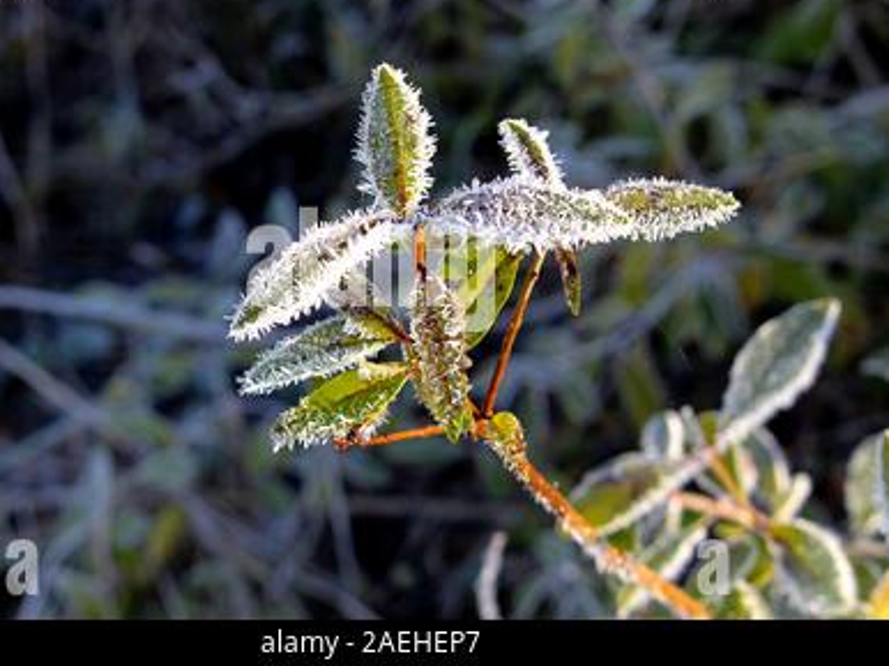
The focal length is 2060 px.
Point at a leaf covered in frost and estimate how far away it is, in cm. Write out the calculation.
Pixel: (530, 215)
Endpoints: (436, 210), (627, 222)
Apparent size = √((627 − 436)² + (222 − 210)²) = 191 px
Actual size ≈ 3.2 cm
Depth = focal length × actual size ÷ apparent size = 2060 × 3.2 ÷ 191 = 34.5 cm
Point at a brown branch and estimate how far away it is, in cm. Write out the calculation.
Pixel: (512, 333)
Endpoints: (484, 413), (540, 252)
Apparent size = √((540 − 484)² + (413 − 252)²) = 170 px
Actual size ≈ 3.1 cm
Depth = focal length × actual size ÷ apparent size = 2060 × 3.1 ÷ 170 = 37.6 cm
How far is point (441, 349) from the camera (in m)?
0.36
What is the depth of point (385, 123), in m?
0.38
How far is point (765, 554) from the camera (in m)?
0.47
